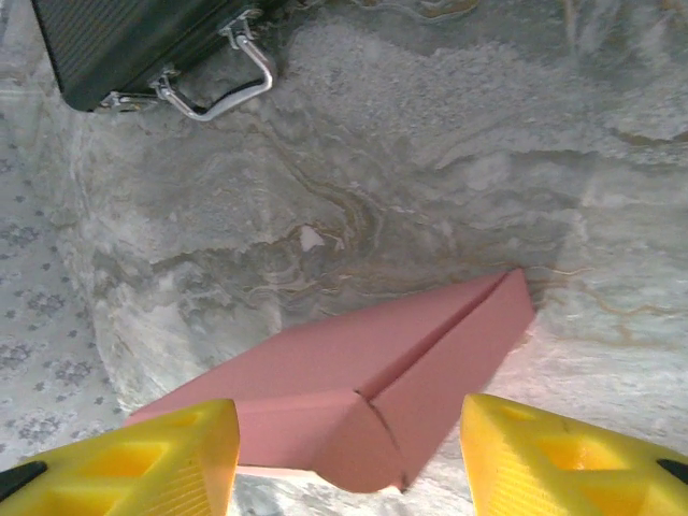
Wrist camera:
Determine the additional camera distance of point <46, 206> over the case seen at <129, 43>.
A) 22.5 inches
B) 14.3 inches
-> B)
Pick the nearer of point <246, 364> and the paper box seen at <366, 371>.
A) the paper box seen at <366, 371>
B) point <246, 364>
-> A)
Which of point <162, 315> and point <584, 36> is at the greater distance from the camera?
A) point <584, 36>
B) point <162, 315>
-> B)
Seen from the camera, which is farther off, point <235, 487> or point <355, 159>?
A) point <355, 159>
B) point <235, 487>
-> B)
Using depth, how far is the paper box seen at <366, 371> from the case seen at <129, 43>?
A) 10.1 inches
B) 3.9 inches
C) 16.4 inches
D) 6.3 inches
-> A)
the depth at point <224, 218>?
A) 14.0 inches
B) 25.3 inches
-> A)
